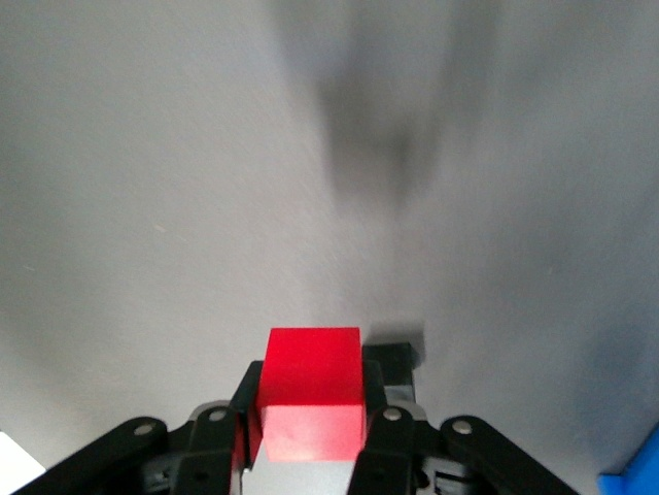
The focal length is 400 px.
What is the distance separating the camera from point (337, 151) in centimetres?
19.4

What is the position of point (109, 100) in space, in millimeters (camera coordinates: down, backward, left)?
(-69, -183, 103)

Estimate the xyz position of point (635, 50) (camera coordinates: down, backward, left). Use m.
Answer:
(-0.080, -0.159, -0.122)

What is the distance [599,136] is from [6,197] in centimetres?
30.6

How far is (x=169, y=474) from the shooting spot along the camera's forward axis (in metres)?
0.105

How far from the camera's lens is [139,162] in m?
0.202

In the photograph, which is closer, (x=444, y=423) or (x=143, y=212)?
(x=444, y=423)

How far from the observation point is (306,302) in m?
0.257

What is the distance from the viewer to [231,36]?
0.541 feet

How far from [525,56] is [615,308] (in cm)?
16.9

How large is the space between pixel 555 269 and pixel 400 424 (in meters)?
0.164

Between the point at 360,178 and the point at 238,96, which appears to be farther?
the point at 360,178

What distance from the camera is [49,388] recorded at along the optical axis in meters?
0.329

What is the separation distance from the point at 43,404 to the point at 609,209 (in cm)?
44.6

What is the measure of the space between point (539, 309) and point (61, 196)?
28.8 centimetres

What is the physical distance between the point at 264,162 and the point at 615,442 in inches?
14.15

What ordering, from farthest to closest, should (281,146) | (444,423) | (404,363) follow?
(404,363)
(281,146)
(444,423)

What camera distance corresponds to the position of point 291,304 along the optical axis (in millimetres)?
259

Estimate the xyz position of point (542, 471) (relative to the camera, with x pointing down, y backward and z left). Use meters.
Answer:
(0.051, -0.091, -0.048)

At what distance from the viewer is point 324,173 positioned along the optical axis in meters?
0.202

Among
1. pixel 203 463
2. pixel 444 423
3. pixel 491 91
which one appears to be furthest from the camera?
pixel 491 91

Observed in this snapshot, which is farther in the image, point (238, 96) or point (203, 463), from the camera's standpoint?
point (238, 96)

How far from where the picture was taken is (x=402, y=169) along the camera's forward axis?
19.8 centimetres
